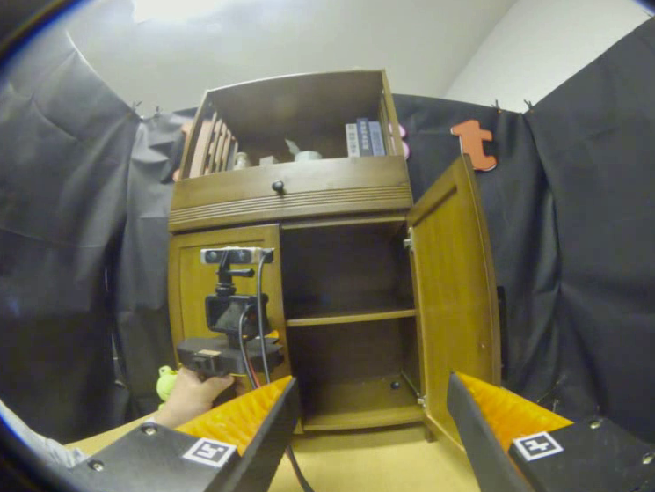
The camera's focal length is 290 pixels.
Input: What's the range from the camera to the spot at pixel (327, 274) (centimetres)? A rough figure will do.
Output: Approx. 90 cm.
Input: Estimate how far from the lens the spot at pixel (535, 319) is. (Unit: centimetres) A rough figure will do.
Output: Approx. 82 cm.
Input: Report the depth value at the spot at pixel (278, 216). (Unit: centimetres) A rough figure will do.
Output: Approx. 58 cm.
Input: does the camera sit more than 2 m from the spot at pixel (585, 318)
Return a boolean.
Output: False
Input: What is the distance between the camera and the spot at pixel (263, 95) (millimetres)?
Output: Approx. 819 mm.
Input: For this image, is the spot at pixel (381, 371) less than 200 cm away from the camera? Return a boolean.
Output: True
